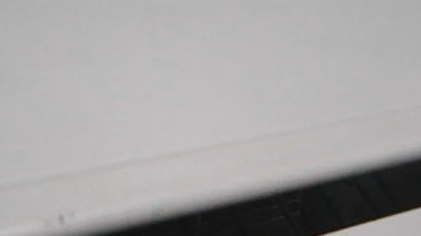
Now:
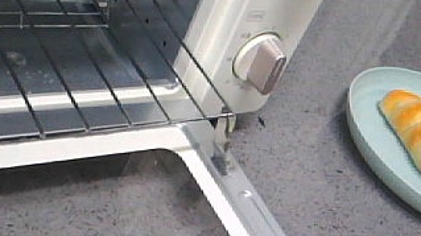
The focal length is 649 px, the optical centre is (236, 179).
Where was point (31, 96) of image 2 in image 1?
out of view
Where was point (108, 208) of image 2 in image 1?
out of view
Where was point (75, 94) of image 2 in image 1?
out of view
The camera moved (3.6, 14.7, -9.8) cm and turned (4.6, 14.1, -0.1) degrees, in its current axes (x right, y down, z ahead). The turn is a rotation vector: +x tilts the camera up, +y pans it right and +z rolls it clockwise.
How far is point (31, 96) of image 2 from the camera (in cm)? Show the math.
In image 1: out of view, so can't triangulate
Depth by eye ≈ 36.0 cm
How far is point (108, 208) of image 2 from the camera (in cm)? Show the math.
In image 1: out of view, so can't triangulate
Depth by eye ≈ 37.3 cm
